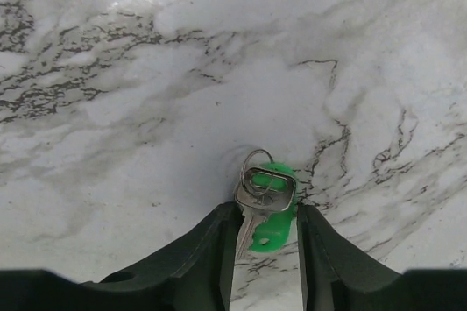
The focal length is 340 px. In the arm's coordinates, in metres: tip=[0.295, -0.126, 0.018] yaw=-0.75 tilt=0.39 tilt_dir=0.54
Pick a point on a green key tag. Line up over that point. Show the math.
Green key tag: pixel (272, 234)
Going straight down, the gripper lands at: (267, 212)
Offset right in the image ≈ 0.002 m
Offset up in the image ≈ -0.014 m
Image right, in the arm's axes = (cos(yaw), sin(yaw)) = (cos(-0.75), sin(-0.75)) = (0.732, -0.682)
Image up, in the arm's axes = (-sin(yaw), cos(yaw)) = (0.682, 0.732)
Move = offset right * image right + offset up * image up = 0.002 * (0.732, -0.682) + (-0.014) * (0.682, 0.732) = (-0.008, -0.012) m
Goal = tip + move = (0.295, -0.126) + (-0.008, -0.012) = (0.287, -0.138) m
Distance to move = sqrt((-0.008)^2 + (-0.012)^2) = 0.014 m
Lined up before the move (within 0.02 m)? 0.014 < 0.02, so yes
